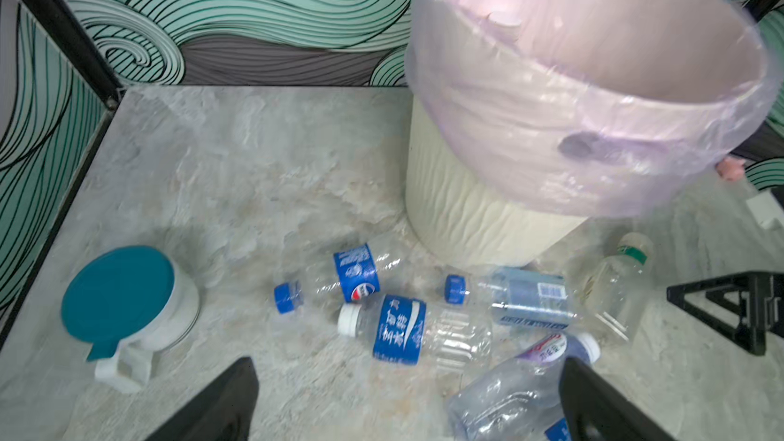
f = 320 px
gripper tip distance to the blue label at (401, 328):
24 cm.
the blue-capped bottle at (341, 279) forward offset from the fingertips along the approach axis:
21 cm.
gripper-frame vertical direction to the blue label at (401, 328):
Down.
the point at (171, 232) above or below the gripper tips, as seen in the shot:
Above.
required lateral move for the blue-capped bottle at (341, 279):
Left.
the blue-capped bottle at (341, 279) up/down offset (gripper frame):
Down: 15 cm.
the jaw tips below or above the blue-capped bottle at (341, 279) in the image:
Below.
